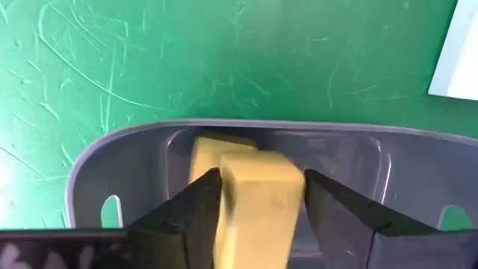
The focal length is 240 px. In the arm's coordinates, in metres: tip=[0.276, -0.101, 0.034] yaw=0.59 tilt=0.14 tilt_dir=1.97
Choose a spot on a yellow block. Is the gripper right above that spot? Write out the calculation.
Yellow block: pixel (264, 182)
Going straight down, the gripper lands at: (263, 178)
Offset right in the image: about -0.001 m
Offset up in the image: about 0.006 m
Image right, in the arm's axes = (cos(yaw), sin(yaw)) = (cos(0.59), sin(0.59)) = (0.831, 0.556)
Image up, in the arm's axes = (-sin(yaw), cos(yaw)) = (-0.556, 0.831)
Move = offset right * image right + offset up * image up = -0.001 * (0.831, 0.556) + 0.006 * (-0.556, 0.831) = (-0.004, 0.004) m
Target = tip + move = (0.276, -0.101) + (-0.004, 0.004) = (0.272, -0.097) m
Length of the move = sqrt((-0.004)^2 + 0.004^2) = 0.006 m
Lined up (within 0.02 m)? 0.006 < 0.02, so yes
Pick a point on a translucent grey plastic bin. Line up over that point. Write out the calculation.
Translucent grey plastic bin: pixel (408, 167)
Going straight down, the gripper lands at: (263, 178)
Offset right in the image: about 0.089 m
Offset up in the image: about -0.005 m, after correcting for the viewing angle (in raw pixels, the point is above the landing spot)
Image right, in the arm's axes = (cos(yaw), sin(yaw)) = (cos(0.59), sin(0.59)) = (0.831, 0.556)
Image up, in the arm's axes = (-sin(yaw), cos(yaw)) = (-0.556, 0.831)
Move = offset right * image right + offset up * image up = 0.089 * (0.831, 0.556) + (-0.005) * (-0.556, 0.831) = (0.077, 0.045) m
Target = tip + move = (0.276, -0.101) + (0.077, 0.045) = (0.353, -0.056) m
Length of the move = sqrt(0.077^2 + 0.045^2) = 0.089 m
Lined up before moving (within 0.02 m)? 0.089 >= 0.02, so no
